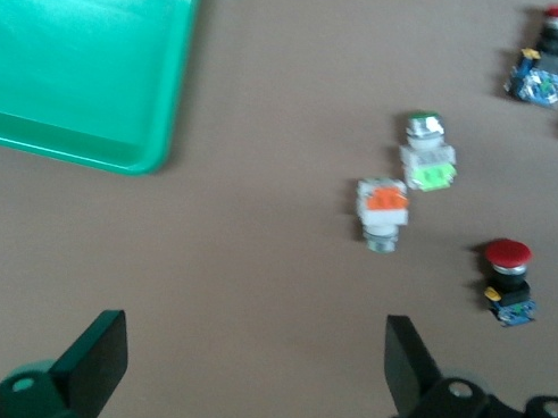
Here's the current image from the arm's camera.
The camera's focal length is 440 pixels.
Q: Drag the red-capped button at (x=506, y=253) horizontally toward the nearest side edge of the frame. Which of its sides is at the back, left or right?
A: left
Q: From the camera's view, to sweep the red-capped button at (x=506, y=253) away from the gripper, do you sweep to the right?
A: yes
